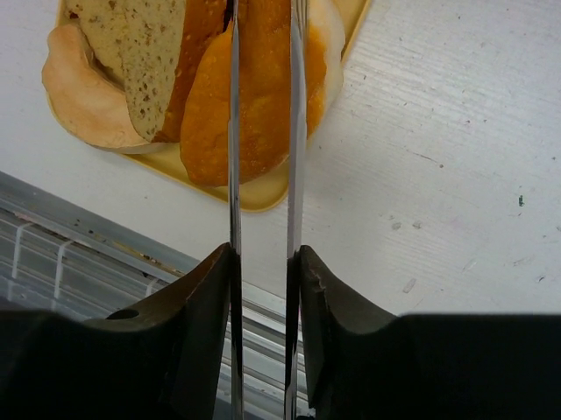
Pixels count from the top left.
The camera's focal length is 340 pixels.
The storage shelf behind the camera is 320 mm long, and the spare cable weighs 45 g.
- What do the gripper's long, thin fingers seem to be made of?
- Shiny metal
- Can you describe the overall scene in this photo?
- Bread-like items, some of them orange or brown, sit in a yellow container on a pale, slightly marked surface. A dark gripper with two long, thin fingers reaches over them from the bottom of the view. At the lower left there is a grey, ridged structure with bars.
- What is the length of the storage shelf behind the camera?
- The storage shelf behind the camera is 320 mm long.
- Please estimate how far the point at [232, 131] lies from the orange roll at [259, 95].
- 2.4 centimeters
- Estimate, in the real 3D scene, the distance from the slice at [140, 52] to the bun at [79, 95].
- 7.5 centimeters
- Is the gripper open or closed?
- Open
